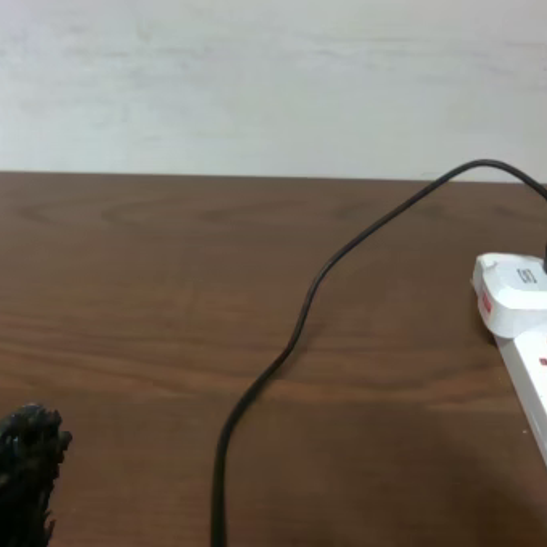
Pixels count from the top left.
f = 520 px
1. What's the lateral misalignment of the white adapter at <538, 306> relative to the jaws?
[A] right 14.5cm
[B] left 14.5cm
[A] right 14.5cm
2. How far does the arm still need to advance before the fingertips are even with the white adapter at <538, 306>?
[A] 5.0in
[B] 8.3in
[B] 8.3in
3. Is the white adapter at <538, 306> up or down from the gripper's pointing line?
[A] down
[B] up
[A] down
